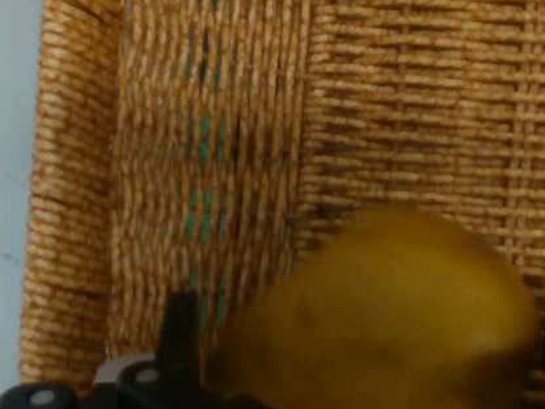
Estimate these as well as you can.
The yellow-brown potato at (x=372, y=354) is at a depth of 16 cm.
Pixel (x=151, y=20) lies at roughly 21 cm from the camera.
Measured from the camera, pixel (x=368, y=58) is 22 cm away.
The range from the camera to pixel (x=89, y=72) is 19 cm.
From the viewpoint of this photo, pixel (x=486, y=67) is 22 cm away.
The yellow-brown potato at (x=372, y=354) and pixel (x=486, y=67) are 9 cm apart.
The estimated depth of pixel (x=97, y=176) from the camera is 19 cm.
